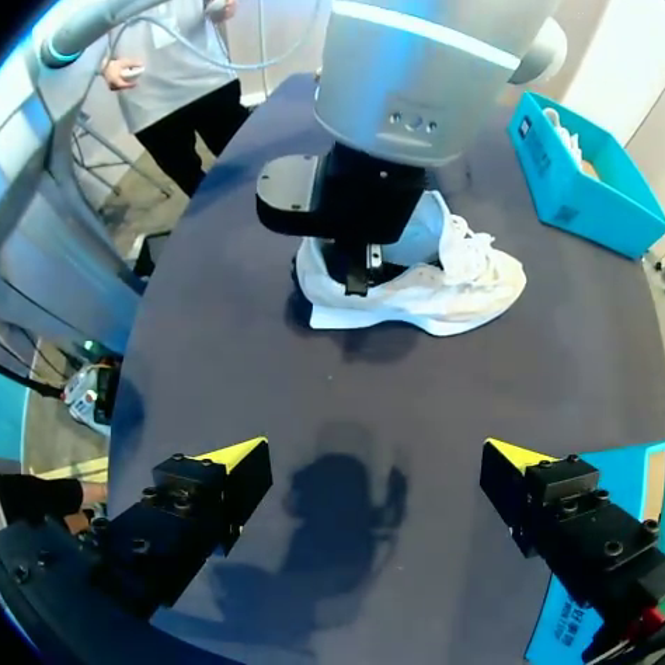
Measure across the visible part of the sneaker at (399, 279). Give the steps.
Physical size ≈ 22.3 cm
Endpoints: (312, 313), (492, 245)
Size in the image = √((492 − 312)² + (313 − 245)²) = 192 px
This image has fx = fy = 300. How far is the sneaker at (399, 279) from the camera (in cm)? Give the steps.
Depth = focal length × physical size ÷ size in the image = 300 × 22.3 ÷ 192 = 34.8 cm
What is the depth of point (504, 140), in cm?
55.9
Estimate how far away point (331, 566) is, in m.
0.262
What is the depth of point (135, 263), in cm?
80.0
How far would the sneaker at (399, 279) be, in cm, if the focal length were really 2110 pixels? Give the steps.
Depth = focal length × physical size ÷ size in the image = 2110 × 22.3 ÷ 192 = 245.1 cm
